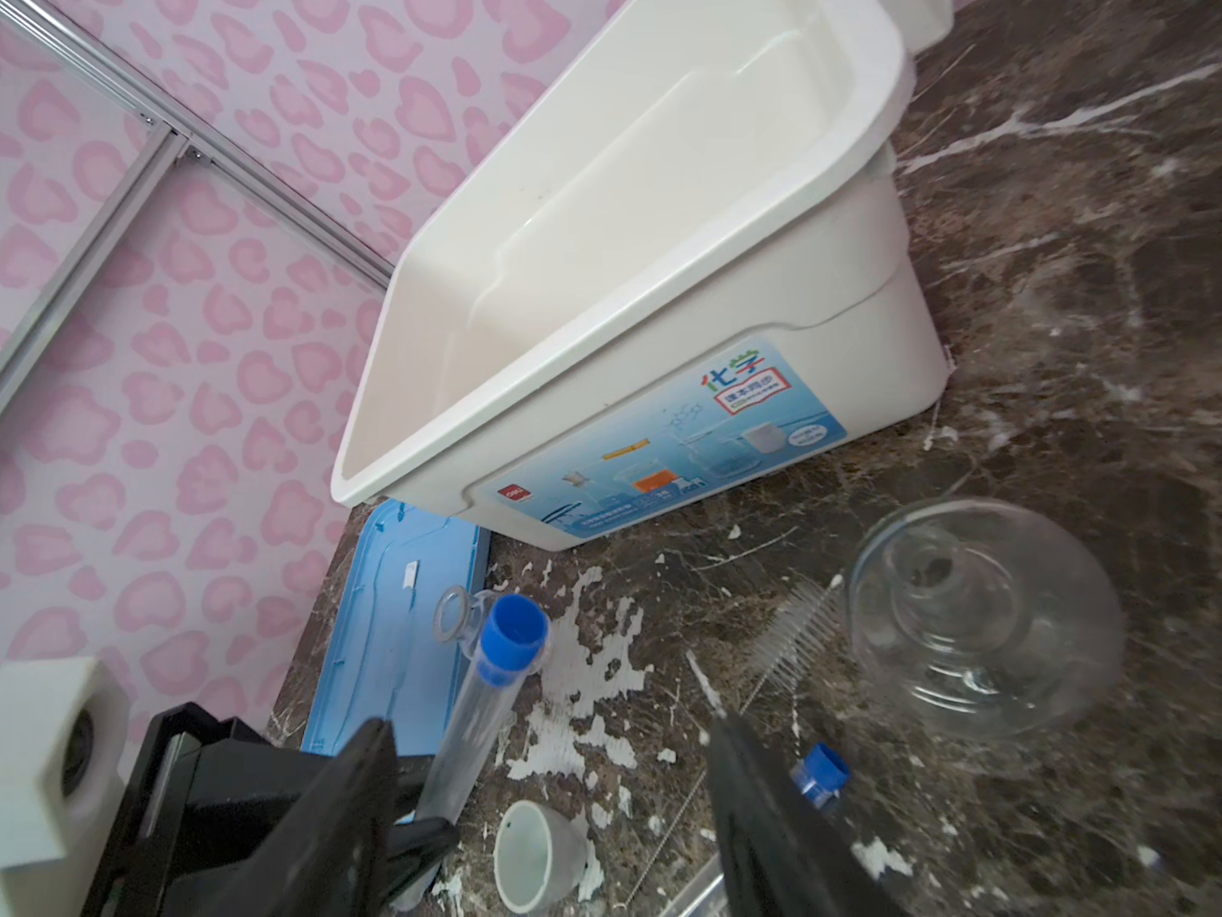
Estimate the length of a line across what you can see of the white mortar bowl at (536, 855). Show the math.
Actual span: about 4.7 cm
Opposite edges: (495, 845), (578, 878)
Apparent span = sqrt((578 - 495)^2 + (878 - 845)^2) = 89 px
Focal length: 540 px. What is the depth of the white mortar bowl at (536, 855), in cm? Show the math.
Depth = focal length * actual span / apparent span = 540 * 4.7 / 89 = 28.5 cm
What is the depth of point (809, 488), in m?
0.29
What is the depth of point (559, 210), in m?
0.40
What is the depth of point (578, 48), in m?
0.49
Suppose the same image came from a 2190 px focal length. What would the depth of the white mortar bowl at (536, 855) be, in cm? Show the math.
Depth = focal length * actual span / apparent span = 2190 * 4.7 / 89 = 115.7 cm
